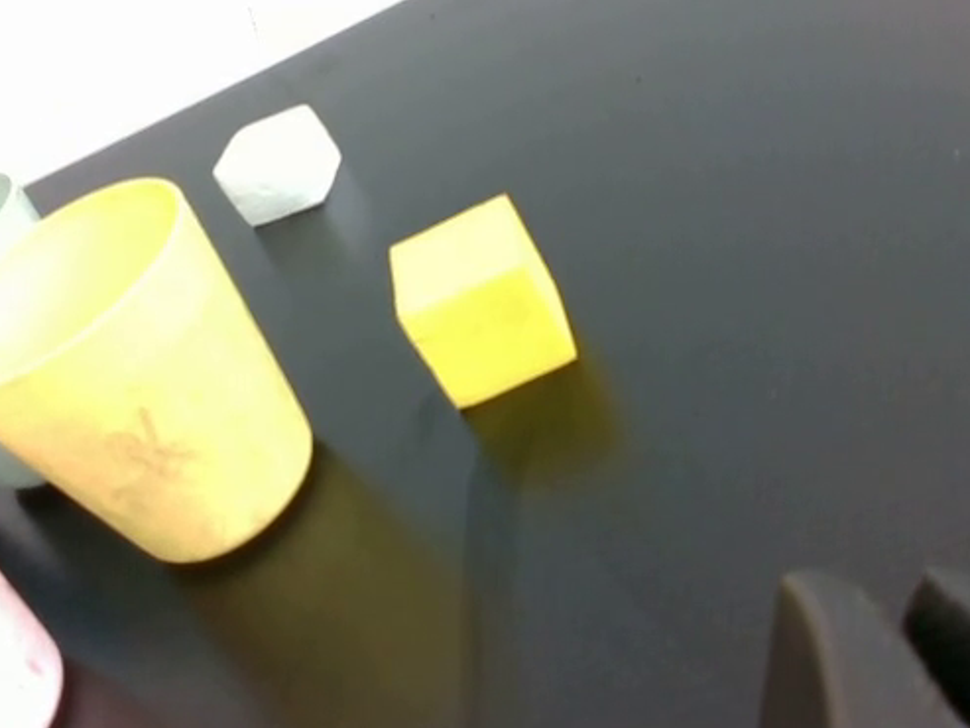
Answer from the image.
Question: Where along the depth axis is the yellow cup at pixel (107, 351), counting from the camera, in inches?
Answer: about 11.3 in

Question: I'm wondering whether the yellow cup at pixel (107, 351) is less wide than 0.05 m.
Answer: no

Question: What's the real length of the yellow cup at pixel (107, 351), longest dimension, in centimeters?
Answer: about 11.0 cm

